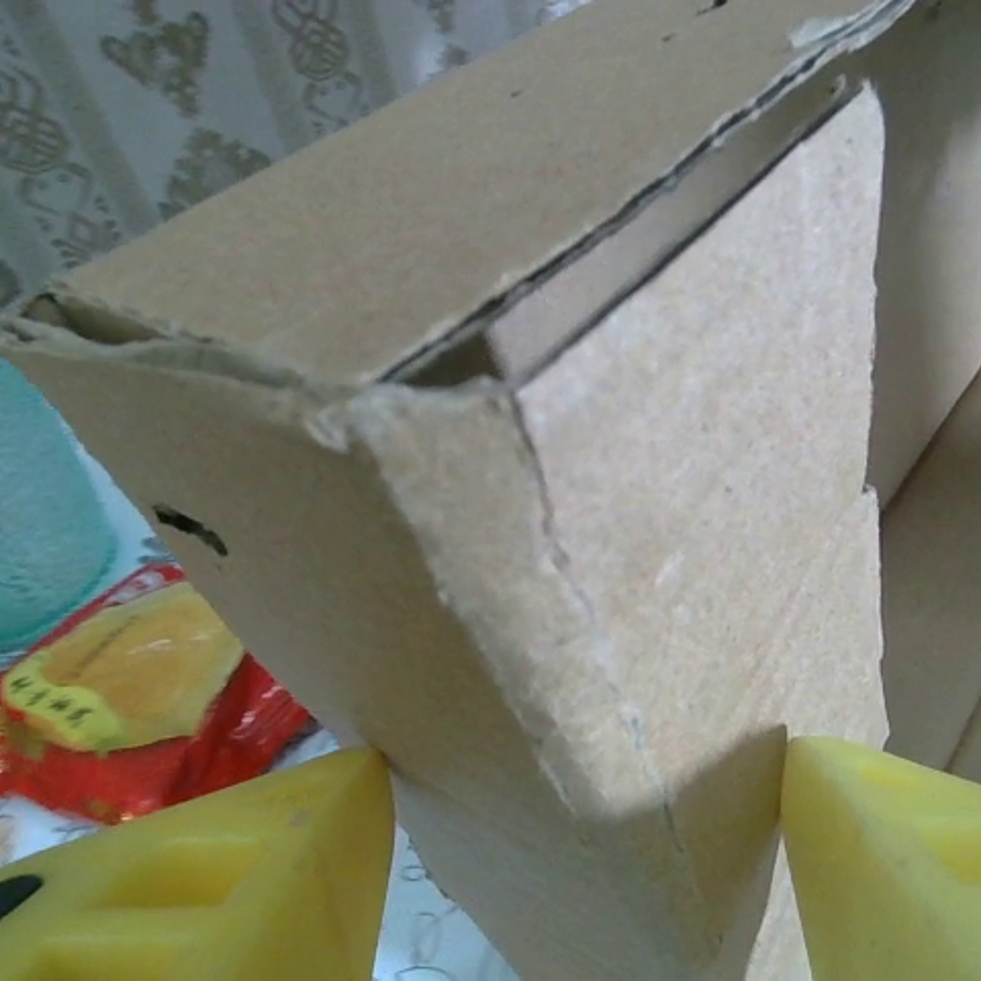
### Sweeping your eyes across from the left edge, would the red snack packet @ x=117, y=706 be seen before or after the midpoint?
before

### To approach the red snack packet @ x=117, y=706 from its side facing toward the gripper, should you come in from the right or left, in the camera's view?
right

